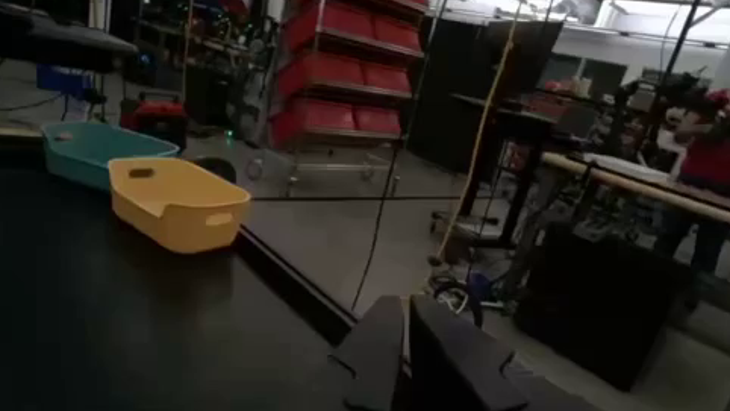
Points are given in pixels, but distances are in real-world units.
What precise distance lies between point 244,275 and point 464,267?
280.4 centimetres

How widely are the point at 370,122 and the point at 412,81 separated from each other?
0.509m

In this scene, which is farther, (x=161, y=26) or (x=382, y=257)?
(x=161, y=26)

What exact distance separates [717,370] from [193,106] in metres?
4.501

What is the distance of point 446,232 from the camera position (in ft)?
11.396

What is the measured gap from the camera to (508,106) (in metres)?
3.212

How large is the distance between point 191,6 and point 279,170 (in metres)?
1.808

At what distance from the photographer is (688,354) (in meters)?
2.686

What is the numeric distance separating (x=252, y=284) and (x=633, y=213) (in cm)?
252.8

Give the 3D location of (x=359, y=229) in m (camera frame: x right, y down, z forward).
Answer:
(-0.040, 0.170, 3.403)

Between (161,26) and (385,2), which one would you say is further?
(161,26)

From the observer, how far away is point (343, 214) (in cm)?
362.1

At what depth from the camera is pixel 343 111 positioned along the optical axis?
12.420 ft

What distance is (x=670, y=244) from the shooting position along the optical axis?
2.421m

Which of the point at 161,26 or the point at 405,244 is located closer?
the point at 405,244

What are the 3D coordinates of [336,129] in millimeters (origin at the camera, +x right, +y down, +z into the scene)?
(-218, -574, 3775)

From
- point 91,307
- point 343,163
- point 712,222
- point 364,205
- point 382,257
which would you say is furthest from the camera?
point 343,163

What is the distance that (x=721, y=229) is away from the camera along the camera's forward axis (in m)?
2.315

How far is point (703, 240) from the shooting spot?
2398 millimetres

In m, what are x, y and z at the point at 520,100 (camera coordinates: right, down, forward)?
(0.985, -0.663, 3.177)

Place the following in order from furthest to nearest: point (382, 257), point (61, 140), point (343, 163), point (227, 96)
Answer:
point (227, 96) > point (343, 163) > point (382, 257) > point (61, 140)

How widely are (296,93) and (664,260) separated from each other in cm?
252.3

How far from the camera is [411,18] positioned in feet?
12.047
